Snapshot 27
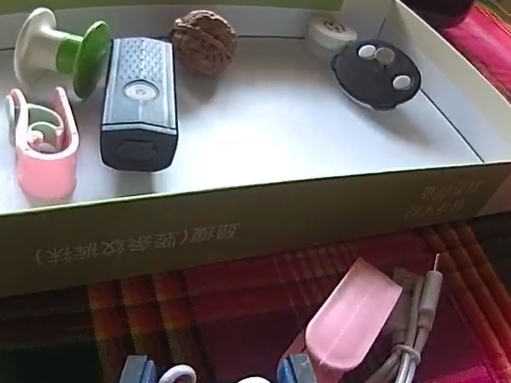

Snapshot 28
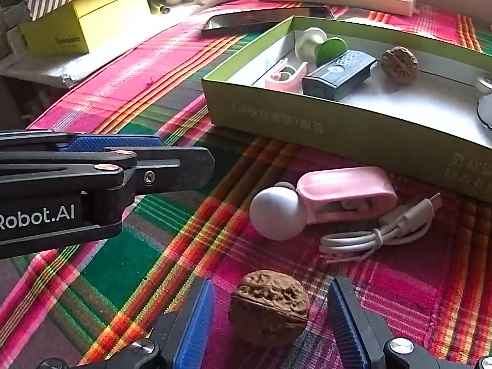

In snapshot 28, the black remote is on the right.
